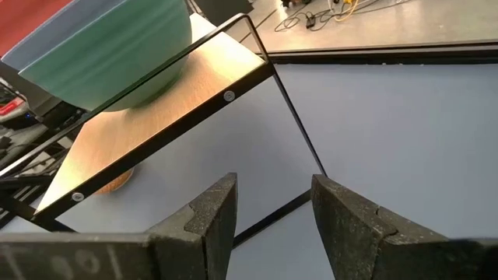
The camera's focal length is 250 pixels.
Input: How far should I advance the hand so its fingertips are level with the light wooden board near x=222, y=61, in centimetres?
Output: 14.0 centimetres
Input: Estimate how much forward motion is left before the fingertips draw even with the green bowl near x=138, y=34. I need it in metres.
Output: 0.102 metres
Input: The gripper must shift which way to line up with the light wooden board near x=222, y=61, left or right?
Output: left
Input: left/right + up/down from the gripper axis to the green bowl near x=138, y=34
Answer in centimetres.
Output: 9.5 centimetres to the left, 6.5 centimetres up
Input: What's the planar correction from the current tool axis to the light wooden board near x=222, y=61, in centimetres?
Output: 3.9 centimetres to the left, 4.3 centimetres up
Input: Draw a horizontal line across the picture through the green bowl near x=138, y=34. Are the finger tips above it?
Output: no
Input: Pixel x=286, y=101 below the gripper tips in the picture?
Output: no
